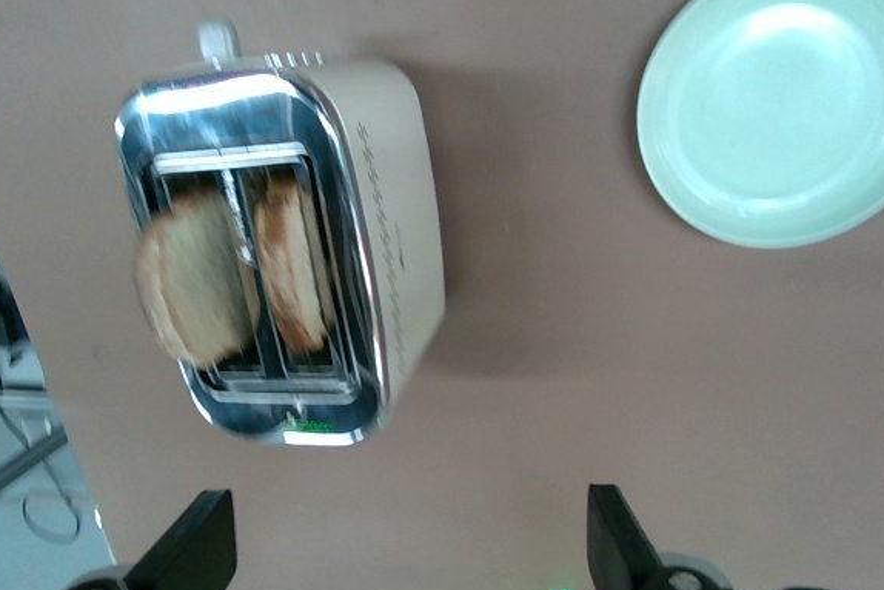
Considering the plate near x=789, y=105 and the bread slice near x=199, y=299, the one nearest the gripper tips turns out to be the bread slice.
Counting only the direction the gripper points, the toaster is ahead of the jaw tips by 0.182 m.
Measured sideways from the fingers, the position of the toaster is 0.117 m left.
The gripper's vertical error to the toaster, expressed in its own frame, is 0.132 m up.
